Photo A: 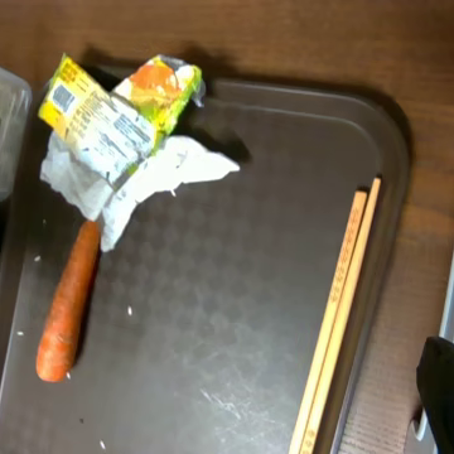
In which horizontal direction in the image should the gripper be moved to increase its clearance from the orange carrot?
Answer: right
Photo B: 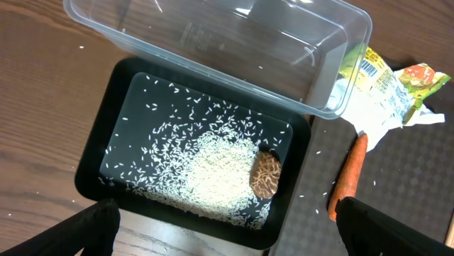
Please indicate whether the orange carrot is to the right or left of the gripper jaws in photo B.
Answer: right
